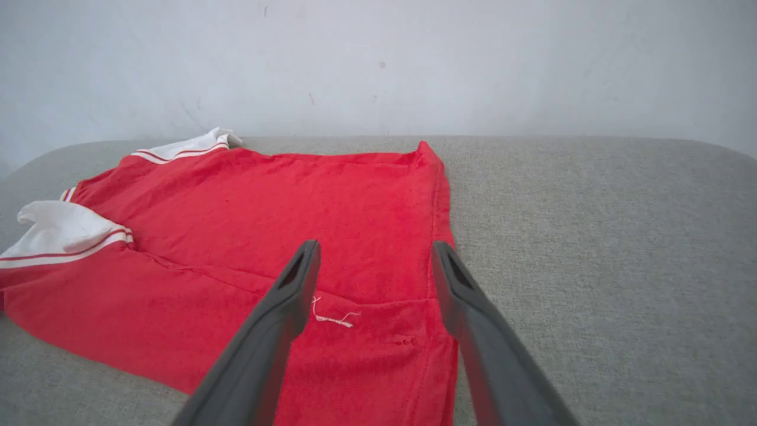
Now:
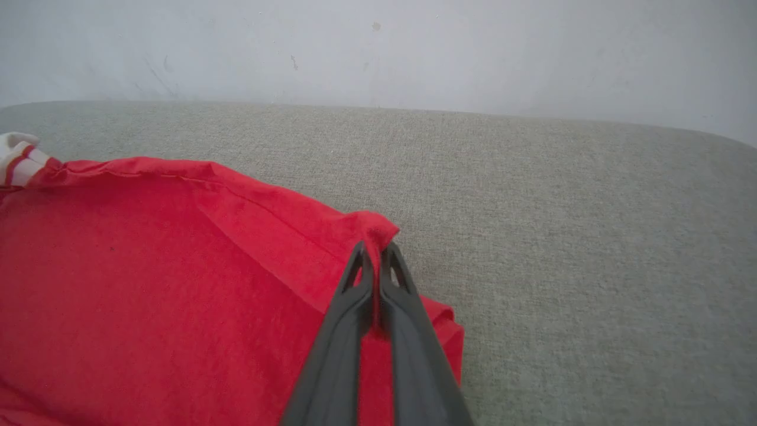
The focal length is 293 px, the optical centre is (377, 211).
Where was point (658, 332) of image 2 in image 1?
[627, 321]
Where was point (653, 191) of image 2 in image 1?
[631, 200]
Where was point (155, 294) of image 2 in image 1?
[213, 302]
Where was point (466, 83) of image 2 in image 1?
[466, 107]
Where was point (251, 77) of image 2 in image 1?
[273, 112]
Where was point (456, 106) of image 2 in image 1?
[458, 128]
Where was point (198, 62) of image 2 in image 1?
[227, 101]
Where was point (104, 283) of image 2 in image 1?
[172, 295]
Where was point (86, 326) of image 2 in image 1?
[160, 329]
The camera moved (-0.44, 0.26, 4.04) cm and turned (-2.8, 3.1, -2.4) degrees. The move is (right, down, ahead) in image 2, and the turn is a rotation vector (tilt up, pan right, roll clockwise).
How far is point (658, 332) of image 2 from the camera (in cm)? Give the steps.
In image 1: (627, 321)
Lens distortion: too large to triangulate
Depth ~ 14.4 cm
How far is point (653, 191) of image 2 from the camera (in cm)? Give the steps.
In image 1: (631, 200)
Lens distortion: too large to triangulate
Depth ~ 21.4 cm
